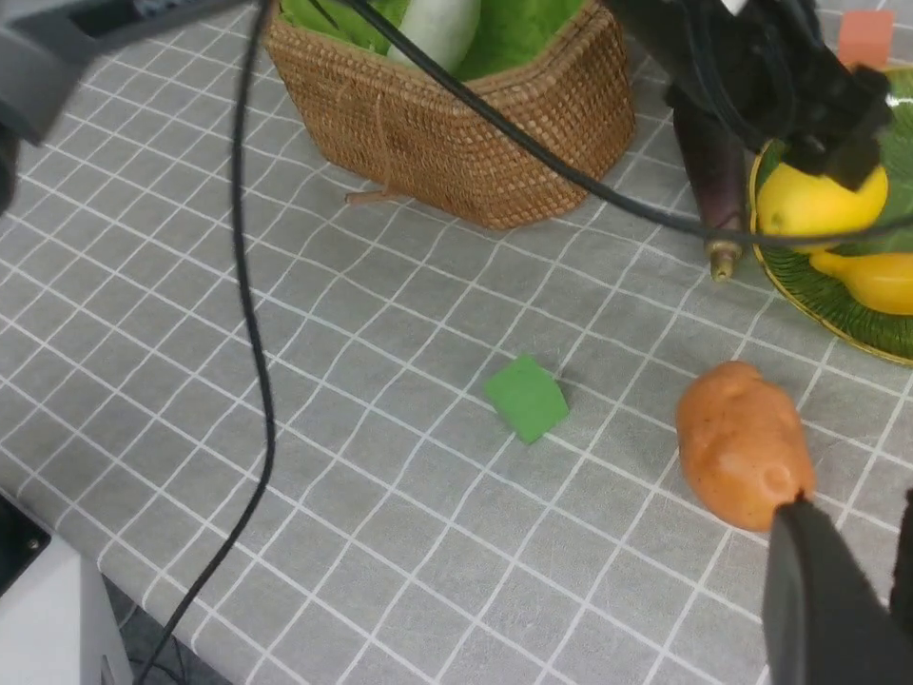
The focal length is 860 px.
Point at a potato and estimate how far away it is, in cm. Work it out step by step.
Location: (739, 440)
Edges: (687, 481), (799, 414)
Size in pixels = √((799 - 687)² + (481 - 414)²) = 131 px
Real size ≈ 6.9 cm
Distance = focal length · real size / size in pixels = 860 · 6.9 / 131 = 45.3 cm
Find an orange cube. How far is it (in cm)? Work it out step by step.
Location: (864, 36)
Edges: (839, 35), (891, 41)
Size in pixels = √((891 - 839)² + (41 - 35)²) = 52 px
Real size ≈ 3.6 cm
Distance = focal length · real size / size in pixels = 860 · 3.6 / 52 = 59.5 cm
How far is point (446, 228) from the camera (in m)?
0.664
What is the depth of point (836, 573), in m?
0.092
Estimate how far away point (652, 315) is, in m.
0.578
